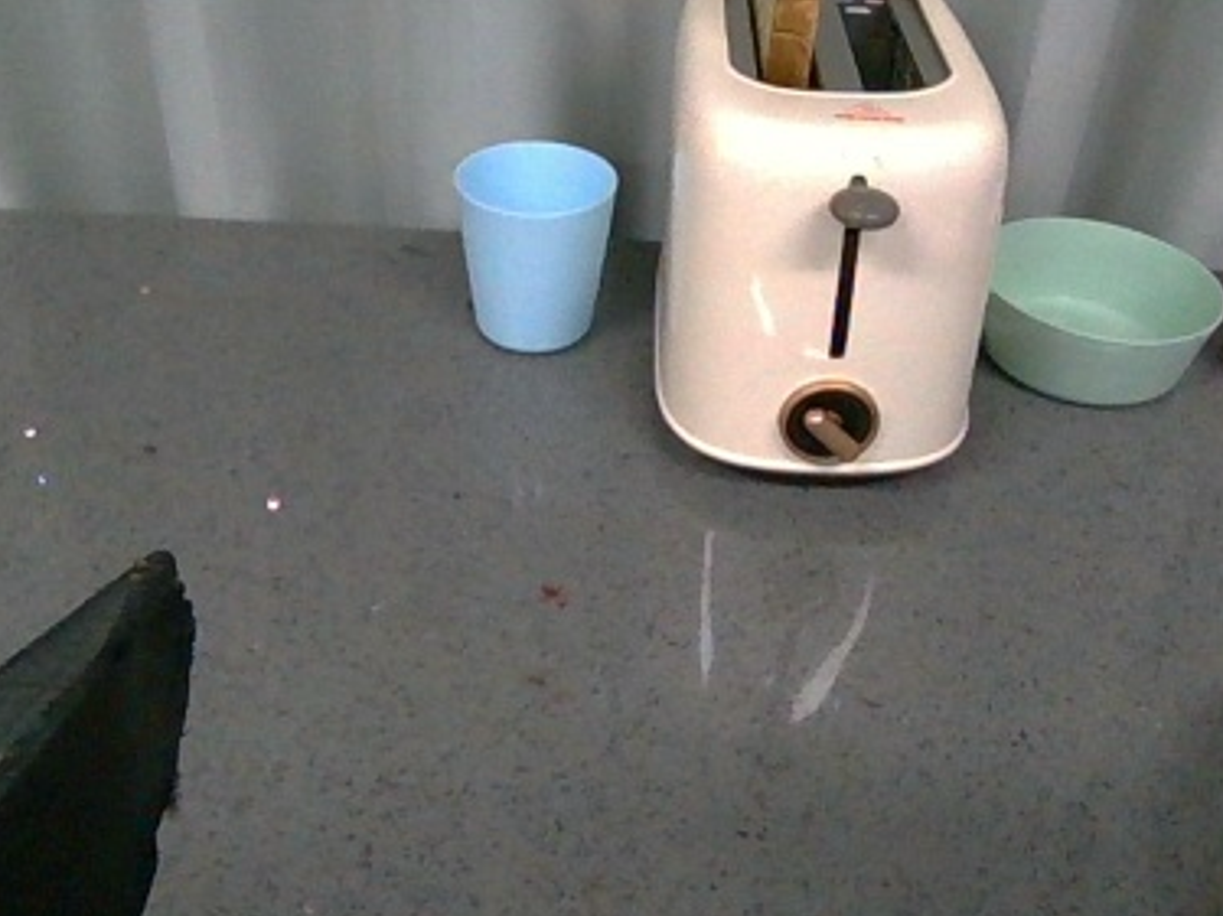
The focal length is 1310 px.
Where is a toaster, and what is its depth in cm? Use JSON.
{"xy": [836, 210], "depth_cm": 45.7}
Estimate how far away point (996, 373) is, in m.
0.650
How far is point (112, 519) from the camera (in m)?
0.534
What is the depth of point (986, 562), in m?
0.528
